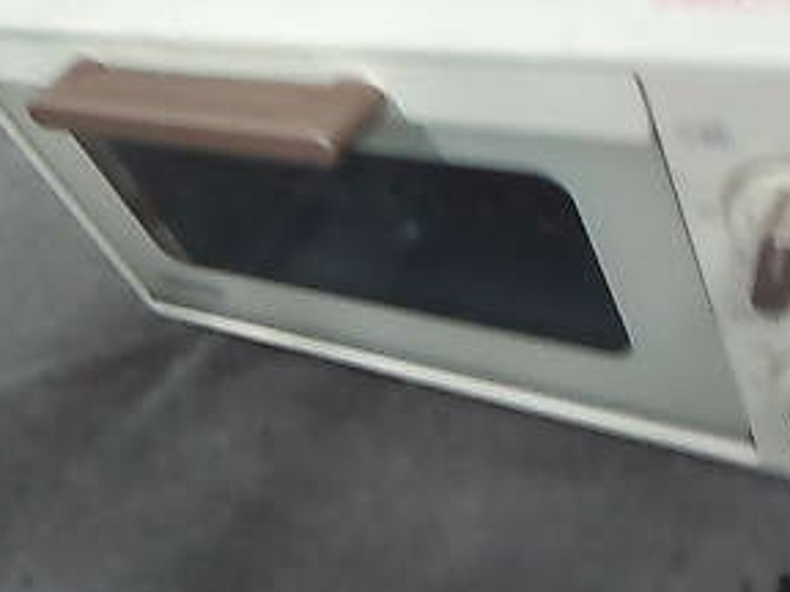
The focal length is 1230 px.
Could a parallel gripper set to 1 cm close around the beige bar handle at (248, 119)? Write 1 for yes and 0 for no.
0
